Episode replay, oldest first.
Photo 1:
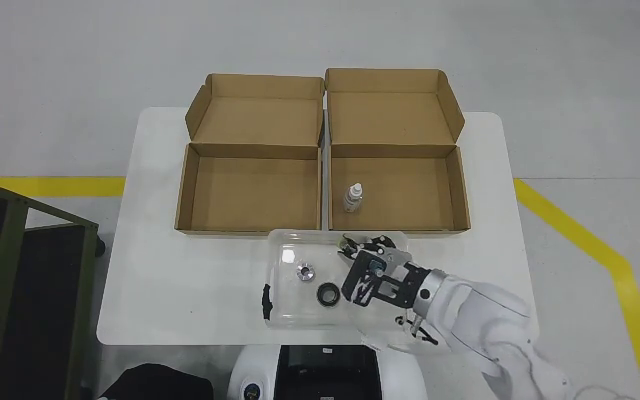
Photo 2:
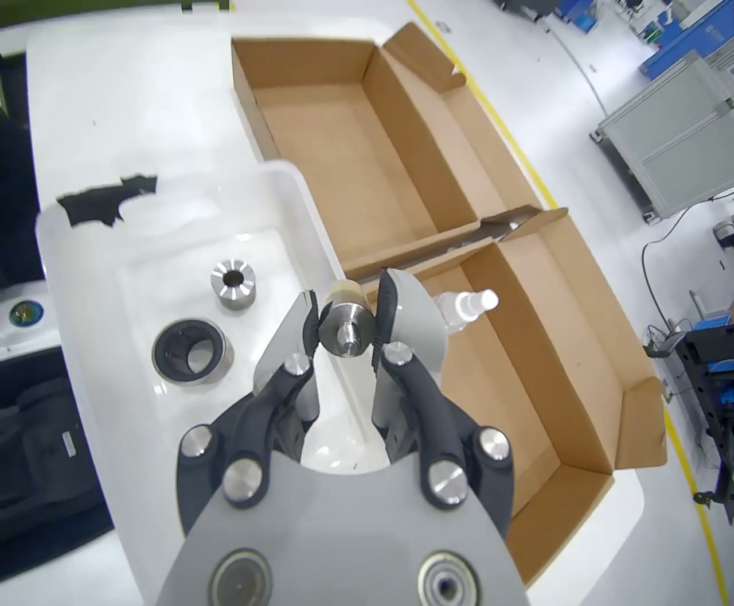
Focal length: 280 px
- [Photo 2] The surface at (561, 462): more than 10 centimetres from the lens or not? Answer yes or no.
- Yes
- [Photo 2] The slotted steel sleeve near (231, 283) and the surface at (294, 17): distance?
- Around 50.6 centimetres
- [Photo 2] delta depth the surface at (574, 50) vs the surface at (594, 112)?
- Around 39.1 centimetres
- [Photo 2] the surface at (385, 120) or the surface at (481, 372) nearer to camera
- The surface at (481, 372)
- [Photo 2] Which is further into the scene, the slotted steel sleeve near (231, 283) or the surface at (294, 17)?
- The surface at (294, 17)
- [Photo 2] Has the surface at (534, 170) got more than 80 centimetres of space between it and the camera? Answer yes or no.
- Yes
